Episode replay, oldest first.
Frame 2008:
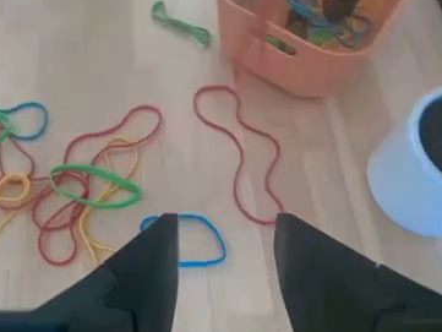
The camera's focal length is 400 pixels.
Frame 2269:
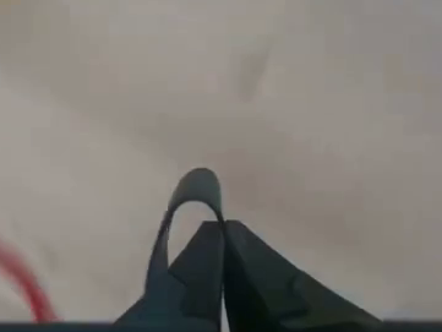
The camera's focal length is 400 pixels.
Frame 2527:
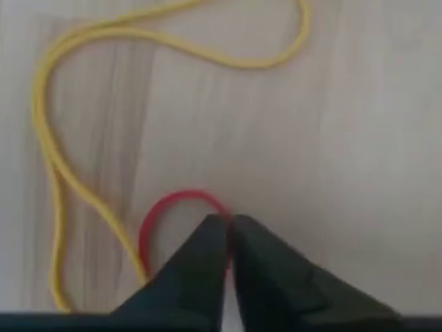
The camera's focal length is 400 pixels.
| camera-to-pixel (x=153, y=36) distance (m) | 0.11 |
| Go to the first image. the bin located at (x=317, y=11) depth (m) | 0.42 |
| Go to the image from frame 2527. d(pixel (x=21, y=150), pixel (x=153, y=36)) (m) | 0.05 |
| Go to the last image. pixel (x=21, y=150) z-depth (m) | 0.11 |
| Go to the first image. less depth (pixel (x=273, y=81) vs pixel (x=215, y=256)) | pixel (x=215, y=256) |
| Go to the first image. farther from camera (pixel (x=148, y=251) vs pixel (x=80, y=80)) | pixel (x=80, y=80) |
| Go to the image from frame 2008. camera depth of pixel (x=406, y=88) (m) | 0.40 |
